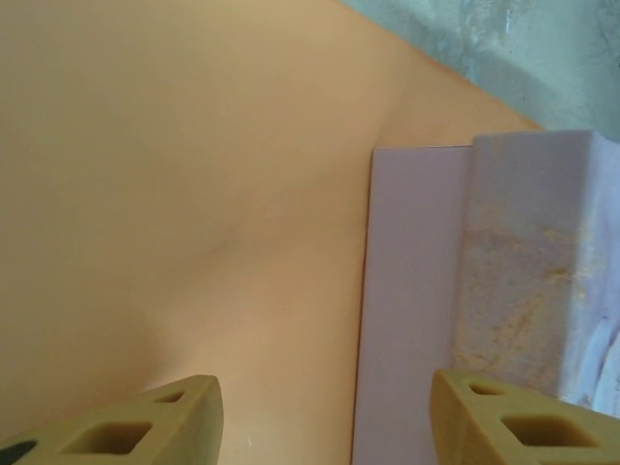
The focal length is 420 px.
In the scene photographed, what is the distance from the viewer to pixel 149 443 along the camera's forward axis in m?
0.06

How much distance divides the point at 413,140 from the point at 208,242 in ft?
0.30

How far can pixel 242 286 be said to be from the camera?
4.70 inches

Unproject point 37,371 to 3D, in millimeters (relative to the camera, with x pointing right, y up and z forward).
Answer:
(-57, -29, 89)

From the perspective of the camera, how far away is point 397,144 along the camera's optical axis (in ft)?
0.51

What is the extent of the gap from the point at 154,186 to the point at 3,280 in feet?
0.12

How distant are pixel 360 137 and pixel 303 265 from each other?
47mm

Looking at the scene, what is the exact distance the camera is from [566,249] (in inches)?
3.86

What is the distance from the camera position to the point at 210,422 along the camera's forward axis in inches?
3.39

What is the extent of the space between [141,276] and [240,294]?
0.03 meters

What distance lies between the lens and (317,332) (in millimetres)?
141

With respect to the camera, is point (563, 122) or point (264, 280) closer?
point (264, 280)

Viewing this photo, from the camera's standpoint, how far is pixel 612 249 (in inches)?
4.23

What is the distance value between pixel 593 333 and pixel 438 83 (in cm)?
10.7

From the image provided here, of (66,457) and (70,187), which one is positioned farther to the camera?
(70,187)

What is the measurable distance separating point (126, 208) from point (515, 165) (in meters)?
0.10

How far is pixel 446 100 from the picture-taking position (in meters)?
0.17

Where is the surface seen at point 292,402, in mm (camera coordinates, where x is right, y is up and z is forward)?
(-6, -56, 137)

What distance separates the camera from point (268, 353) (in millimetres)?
128

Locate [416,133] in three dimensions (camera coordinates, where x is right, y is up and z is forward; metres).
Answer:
(0.041, 0.038, 0.162)

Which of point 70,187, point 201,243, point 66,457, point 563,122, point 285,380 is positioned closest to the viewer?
point 66,457

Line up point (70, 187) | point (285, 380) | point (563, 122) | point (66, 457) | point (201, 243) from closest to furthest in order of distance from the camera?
point (66, 457), point (70, 187), point (201, 243), point (285, 380), point (563, 122)

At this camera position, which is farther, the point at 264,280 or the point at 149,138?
the point at 264,280
